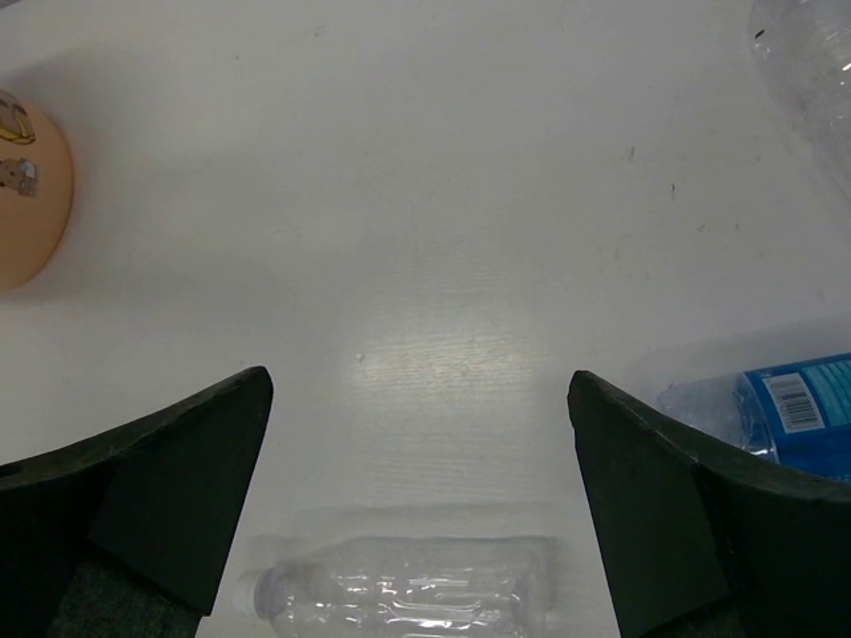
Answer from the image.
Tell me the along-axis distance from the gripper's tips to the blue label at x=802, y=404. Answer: 4.3 cm.
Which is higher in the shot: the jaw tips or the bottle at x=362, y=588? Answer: The jaw tips.
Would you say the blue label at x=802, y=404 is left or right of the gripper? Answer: Right.
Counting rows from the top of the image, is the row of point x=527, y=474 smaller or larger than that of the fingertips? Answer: Larger.
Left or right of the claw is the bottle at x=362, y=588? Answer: Left.
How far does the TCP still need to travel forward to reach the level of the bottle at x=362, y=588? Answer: 0.7 cm.
